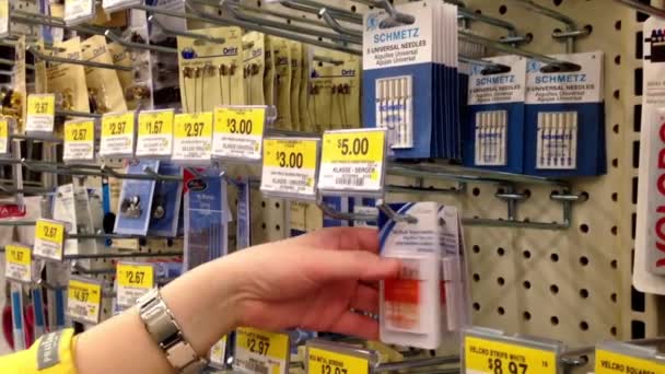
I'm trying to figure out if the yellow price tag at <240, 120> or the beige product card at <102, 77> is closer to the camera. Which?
The yellow price tag.
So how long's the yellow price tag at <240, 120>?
Roughly 4.3 cm.
